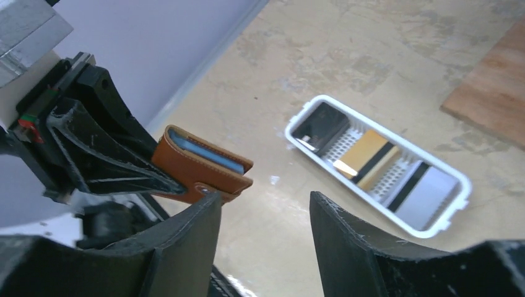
<question>Sorting detections by x descending, would the reddish-brown grained plywood board at [485, 102] come after or before an object sitting exactly at the image centre?</question>
<answer>Before</answer>
<question>To shove the white tray at [412, 154] toward the middle of the image, which side of it do you press on, right or left?</question>
<answer>Right</answer>
